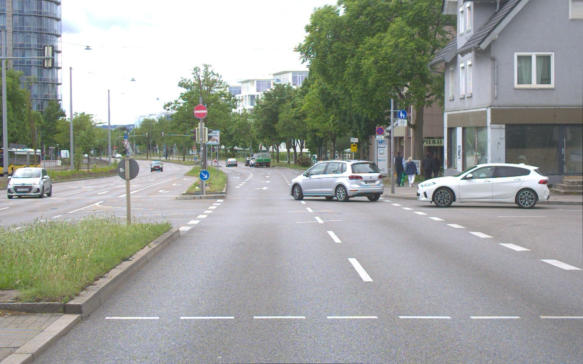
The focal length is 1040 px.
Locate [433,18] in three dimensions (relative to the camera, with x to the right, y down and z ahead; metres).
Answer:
(8.23, -9.08, 59.47)

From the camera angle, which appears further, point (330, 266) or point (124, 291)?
point (330, 266)

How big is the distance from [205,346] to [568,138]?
37.5 metres

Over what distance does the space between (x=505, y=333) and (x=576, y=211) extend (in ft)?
79.6

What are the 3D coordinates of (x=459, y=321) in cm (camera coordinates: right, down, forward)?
(165, 138, 1005)

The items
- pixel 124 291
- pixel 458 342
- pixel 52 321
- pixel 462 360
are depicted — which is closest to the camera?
pixel 462 360

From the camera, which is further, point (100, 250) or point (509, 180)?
point (509, 180)

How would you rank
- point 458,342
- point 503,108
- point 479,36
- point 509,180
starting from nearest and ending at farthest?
point 458,342 → point 509,180 → point 503,108 → point 479,36

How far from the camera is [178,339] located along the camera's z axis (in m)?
9.01

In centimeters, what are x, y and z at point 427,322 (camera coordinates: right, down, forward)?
(133, 137, 995)

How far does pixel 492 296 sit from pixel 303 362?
14.8ft

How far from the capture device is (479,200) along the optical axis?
1339 inches

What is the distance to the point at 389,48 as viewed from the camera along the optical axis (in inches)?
2321

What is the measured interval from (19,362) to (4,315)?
2270mm

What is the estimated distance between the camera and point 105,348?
848cm

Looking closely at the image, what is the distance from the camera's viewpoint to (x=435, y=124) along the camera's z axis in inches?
2932

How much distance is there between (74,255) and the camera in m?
13.4

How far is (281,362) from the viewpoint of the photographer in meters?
7.91

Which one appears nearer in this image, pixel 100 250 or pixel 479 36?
pixel 100 250

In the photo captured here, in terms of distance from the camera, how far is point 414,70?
58.2 m

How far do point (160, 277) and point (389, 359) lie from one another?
5904 mm

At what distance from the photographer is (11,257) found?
43.3 ft

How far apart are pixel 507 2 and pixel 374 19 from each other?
14917 millimetres
